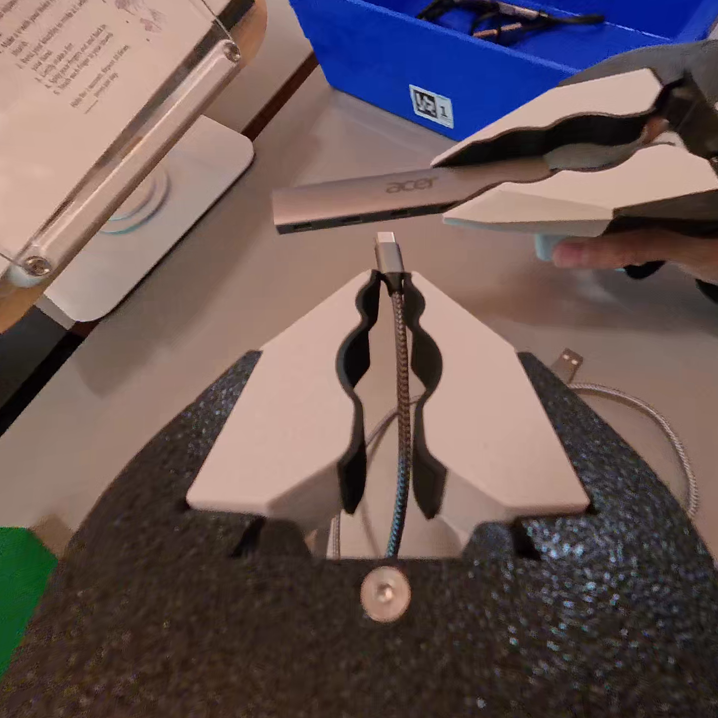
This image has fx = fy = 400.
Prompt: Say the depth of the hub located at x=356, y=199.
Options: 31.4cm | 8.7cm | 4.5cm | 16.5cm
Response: 16.5cm

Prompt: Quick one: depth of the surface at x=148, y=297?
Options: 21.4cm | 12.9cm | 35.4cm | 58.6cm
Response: 35.4cm

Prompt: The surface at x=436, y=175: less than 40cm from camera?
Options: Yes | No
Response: Yes

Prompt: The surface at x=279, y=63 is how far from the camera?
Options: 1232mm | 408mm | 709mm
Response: 408mm

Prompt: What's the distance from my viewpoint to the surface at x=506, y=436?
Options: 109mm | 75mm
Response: 75mm

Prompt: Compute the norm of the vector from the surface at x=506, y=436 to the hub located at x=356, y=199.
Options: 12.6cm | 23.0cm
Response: 12.6cm

